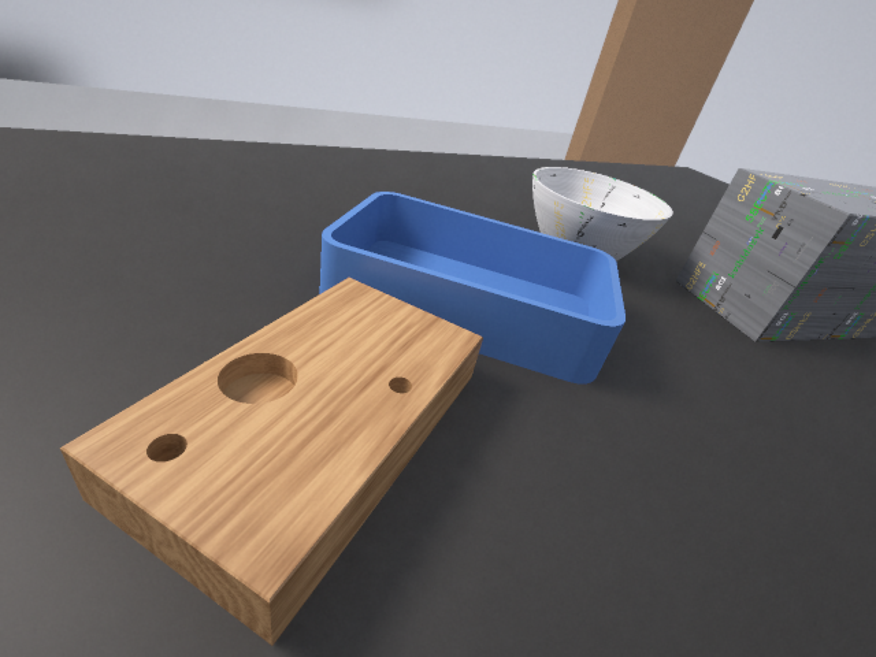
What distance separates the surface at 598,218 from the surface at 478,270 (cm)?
approx. 8 cm

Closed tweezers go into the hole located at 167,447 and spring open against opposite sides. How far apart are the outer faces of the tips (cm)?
approx. 1 cm

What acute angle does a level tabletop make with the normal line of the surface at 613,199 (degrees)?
approx. 22°

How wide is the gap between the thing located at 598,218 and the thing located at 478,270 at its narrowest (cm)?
approx. 3 cm

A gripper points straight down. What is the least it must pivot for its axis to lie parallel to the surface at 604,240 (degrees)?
approx. 26°

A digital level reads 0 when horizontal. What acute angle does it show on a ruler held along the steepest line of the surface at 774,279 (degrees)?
approx. 90°

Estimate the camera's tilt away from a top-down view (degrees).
approx. 55°

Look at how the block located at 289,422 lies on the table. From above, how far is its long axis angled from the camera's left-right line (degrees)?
approx. 63°

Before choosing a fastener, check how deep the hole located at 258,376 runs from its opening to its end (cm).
approx. 1 cm

